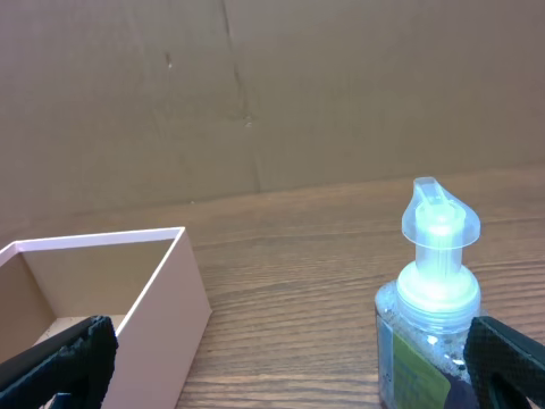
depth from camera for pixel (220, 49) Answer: 54.8 centimeters
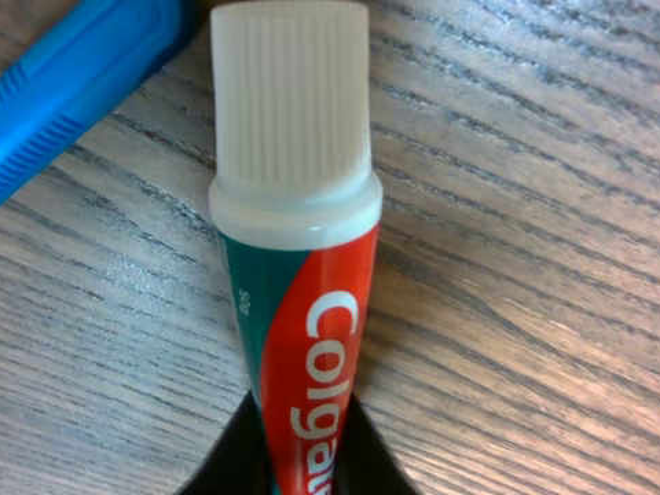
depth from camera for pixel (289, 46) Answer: 5.1 centimeters
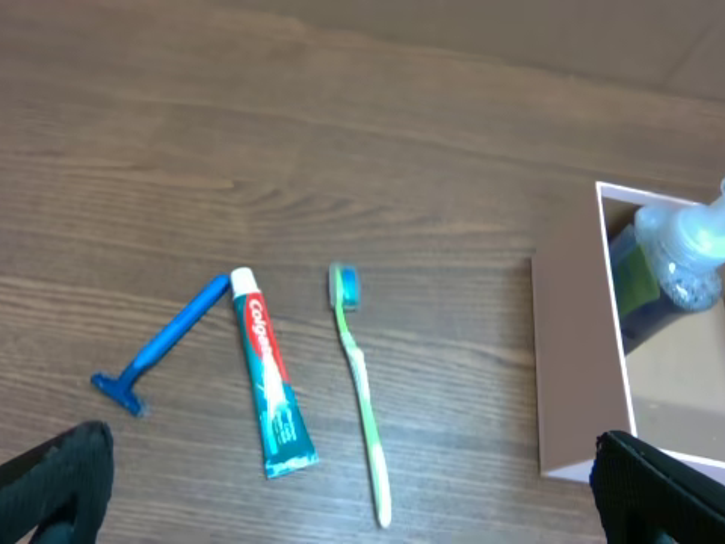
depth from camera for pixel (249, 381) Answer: 34.0 centimeters
